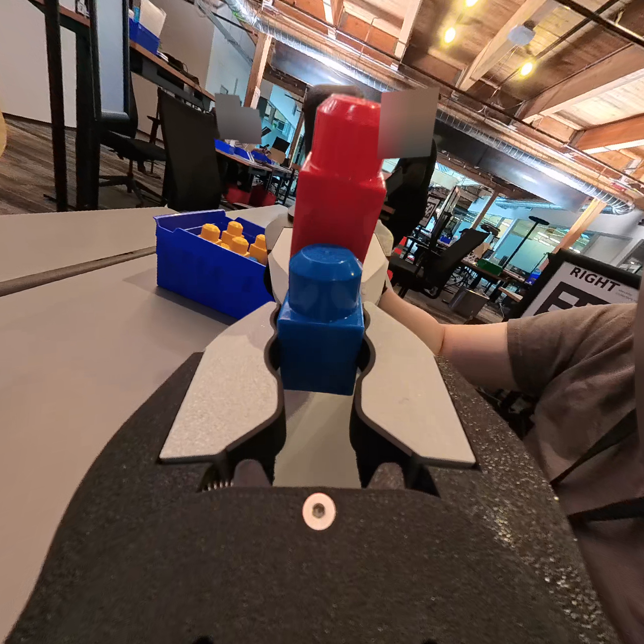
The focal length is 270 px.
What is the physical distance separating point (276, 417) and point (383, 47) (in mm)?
6786

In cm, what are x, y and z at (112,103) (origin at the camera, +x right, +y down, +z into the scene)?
(-55.0, -57.3, 71.0)

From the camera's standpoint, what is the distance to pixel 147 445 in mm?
64

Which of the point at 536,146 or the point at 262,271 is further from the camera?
the point at 536,146

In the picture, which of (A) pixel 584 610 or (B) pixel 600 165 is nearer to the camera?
(A) pixel 584 610

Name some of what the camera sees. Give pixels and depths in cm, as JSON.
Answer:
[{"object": "blue block", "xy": [319, 352], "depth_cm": 10.9}]

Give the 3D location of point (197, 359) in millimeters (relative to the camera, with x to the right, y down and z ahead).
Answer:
(-41, 12, 90)

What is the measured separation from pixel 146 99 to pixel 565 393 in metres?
6.336

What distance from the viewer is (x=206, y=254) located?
0.370 meters

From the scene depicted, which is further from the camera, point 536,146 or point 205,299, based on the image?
point 536,146

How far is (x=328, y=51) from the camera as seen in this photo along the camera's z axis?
181.43 inches

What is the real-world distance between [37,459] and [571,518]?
0.462 m

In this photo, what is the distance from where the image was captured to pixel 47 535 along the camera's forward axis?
0.154 meters

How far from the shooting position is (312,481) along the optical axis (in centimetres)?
24.5

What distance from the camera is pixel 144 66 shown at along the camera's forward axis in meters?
1.733

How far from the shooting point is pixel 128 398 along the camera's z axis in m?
0.242

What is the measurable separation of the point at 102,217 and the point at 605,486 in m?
0.846

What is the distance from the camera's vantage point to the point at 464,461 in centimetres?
6.2
